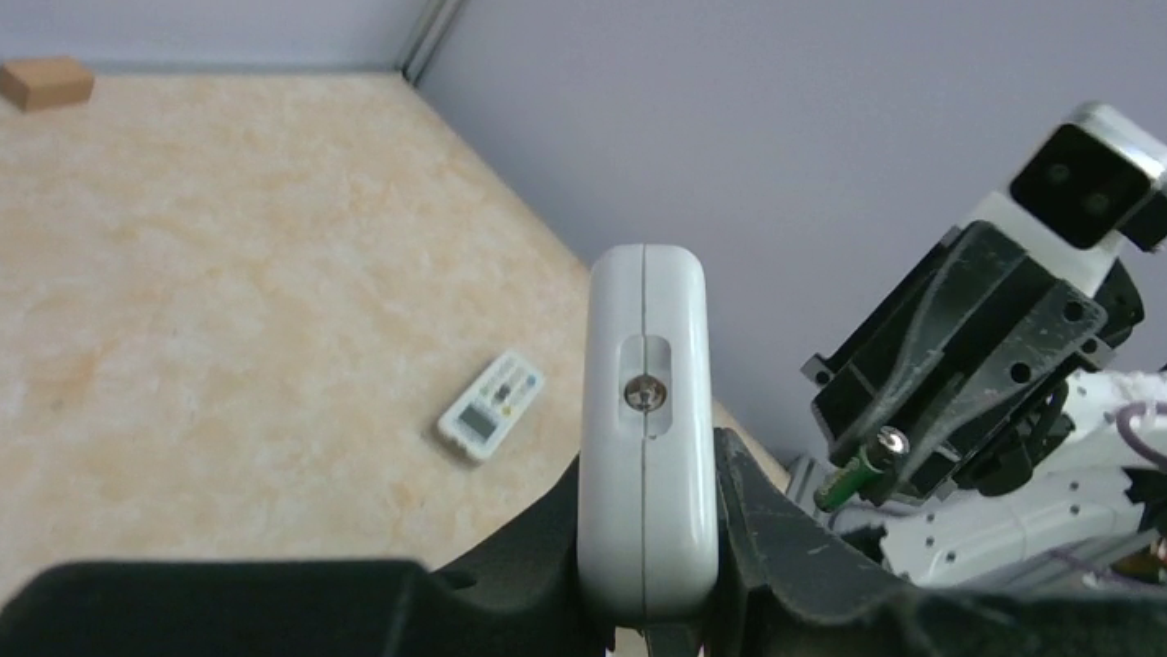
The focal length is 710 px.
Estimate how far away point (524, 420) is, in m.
0.64
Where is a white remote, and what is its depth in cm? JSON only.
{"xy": [483, 415], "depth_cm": 57.9}
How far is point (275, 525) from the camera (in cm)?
43.8
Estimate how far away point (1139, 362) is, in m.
0.76
